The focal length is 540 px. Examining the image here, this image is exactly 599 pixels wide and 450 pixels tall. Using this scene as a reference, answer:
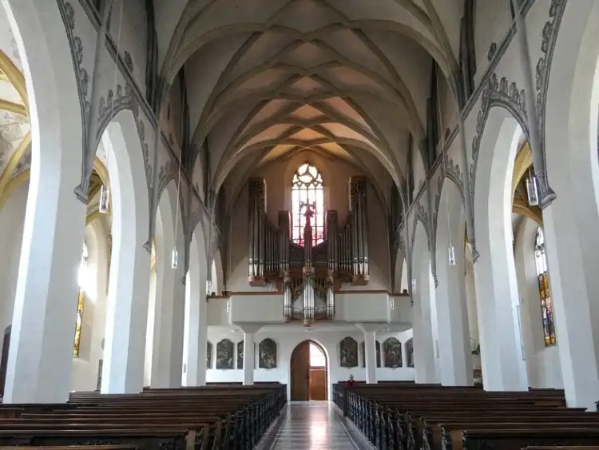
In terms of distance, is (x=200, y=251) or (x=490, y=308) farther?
(x=200, y=251)

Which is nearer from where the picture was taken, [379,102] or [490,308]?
[490,308]

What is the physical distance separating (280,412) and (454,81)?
34.7 feet

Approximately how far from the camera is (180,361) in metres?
15.7

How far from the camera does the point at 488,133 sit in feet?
36.2

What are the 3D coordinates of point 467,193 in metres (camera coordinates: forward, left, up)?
(12.14, -3.77, 0.72)

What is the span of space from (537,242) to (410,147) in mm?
6767

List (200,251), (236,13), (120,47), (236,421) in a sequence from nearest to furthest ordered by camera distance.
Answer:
1. (236,421)
2. (120,47)
3. (236,13)
4. (200,251)

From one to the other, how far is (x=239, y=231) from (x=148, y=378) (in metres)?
8.48

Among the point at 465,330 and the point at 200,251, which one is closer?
the point at 465,330

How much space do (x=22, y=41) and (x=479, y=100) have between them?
338 inches

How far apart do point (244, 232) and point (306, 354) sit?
649 centimetres

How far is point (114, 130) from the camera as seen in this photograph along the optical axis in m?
11.2

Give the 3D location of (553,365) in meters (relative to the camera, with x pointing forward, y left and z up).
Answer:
(19.83, -9.29, -5.15)

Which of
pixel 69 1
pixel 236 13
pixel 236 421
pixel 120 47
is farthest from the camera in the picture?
pixel 236 13

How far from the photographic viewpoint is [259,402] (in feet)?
32.8

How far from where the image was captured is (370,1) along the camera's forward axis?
45.4 feet

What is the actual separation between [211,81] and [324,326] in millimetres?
11699

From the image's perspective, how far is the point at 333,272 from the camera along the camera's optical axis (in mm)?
23344

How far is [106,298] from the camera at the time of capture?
21156mm

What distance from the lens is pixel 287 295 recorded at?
21.5 metres

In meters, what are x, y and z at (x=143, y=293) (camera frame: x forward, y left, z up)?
(11.83, 3.41, -1.50)

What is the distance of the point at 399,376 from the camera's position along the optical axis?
24469 millimetres
